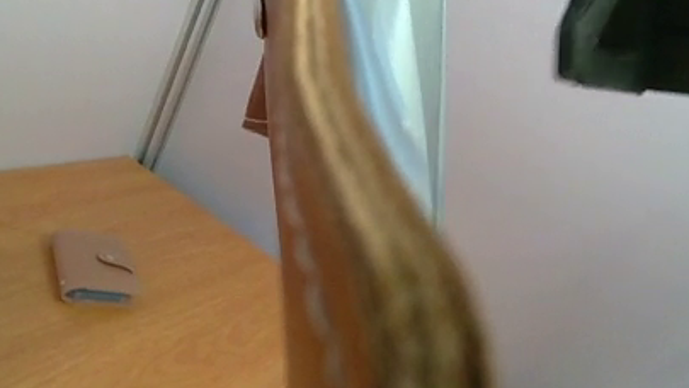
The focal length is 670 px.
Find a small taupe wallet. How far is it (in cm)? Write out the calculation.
Location: (96, 271)
Endpoints: (56, 268), (135, 268)
Span in the image = 135 - 56 = 79 px
Actual span ≈ 8.1 cm
Distance from the camera = focal length × actual span / span in the image = 670 × 8.1 / 79 = 68.7 cm
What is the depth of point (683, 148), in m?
0.736
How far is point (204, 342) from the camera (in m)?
0.697
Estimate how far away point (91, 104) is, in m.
0.899
